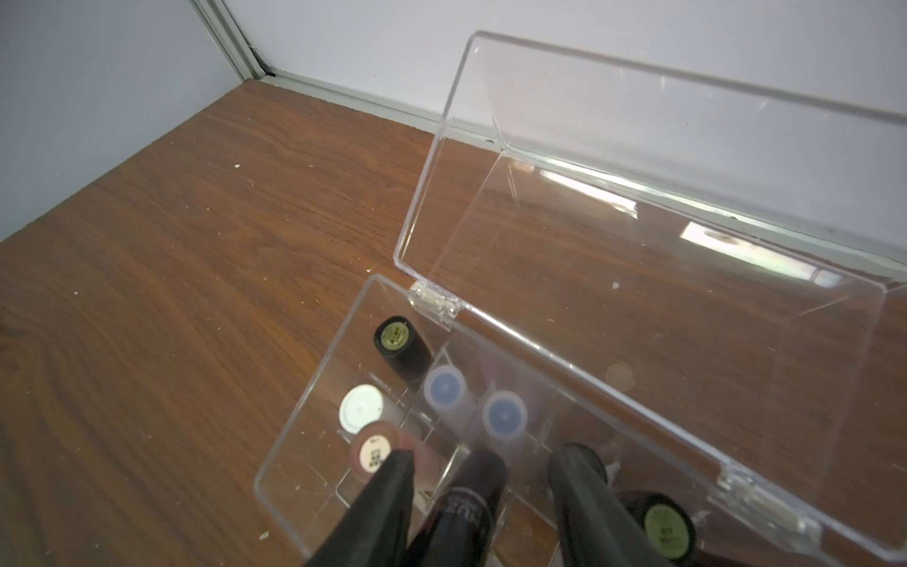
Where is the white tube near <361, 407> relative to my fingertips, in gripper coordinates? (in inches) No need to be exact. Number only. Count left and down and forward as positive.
(+2, +1, +2)

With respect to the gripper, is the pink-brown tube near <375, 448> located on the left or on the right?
left

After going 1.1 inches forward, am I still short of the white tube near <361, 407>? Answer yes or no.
yes

